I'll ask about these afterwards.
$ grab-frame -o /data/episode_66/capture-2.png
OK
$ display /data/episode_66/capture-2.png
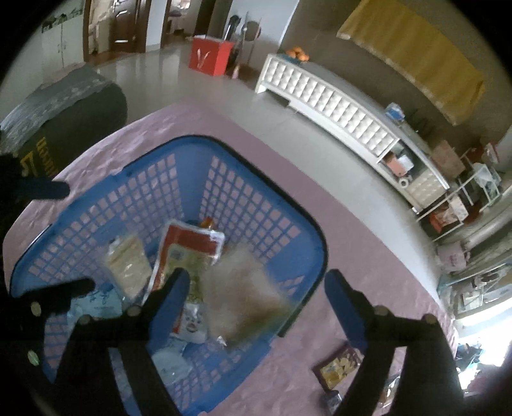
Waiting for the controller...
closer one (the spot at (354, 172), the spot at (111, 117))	spot at (111, 117)
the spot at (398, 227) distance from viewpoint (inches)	43.3
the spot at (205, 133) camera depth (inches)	13.6
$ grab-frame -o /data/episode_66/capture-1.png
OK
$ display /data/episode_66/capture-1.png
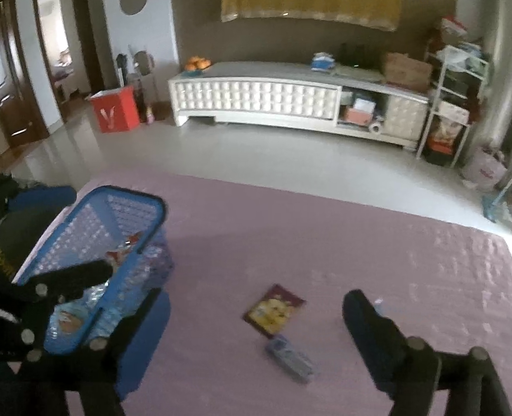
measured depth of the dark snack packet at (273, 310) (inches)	13.3
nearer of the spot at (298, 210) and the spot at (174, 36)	spot at (298, 210)
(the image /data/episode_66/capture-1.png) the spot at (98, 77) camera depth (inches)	103.5
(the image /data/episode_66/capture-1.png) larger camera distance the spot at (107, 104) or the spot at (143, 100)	spot at (143, 100)
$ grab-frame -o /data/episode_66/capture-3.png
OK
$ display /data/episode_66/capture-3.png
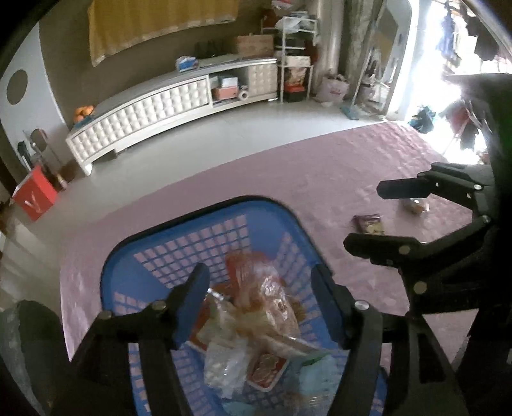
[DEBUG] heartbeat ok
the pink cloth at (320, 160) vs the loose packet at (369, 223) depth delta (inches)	3.6
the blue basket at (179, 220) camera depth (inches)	6.1
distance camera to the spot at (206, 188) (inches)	13.7
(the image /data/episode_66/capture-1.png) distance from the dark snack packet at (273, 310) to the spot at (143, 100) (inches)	83.3
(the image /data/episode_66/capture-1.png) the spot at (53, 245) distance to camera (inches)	11.6
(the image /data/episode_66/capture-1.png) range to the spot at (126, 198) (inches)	14.1
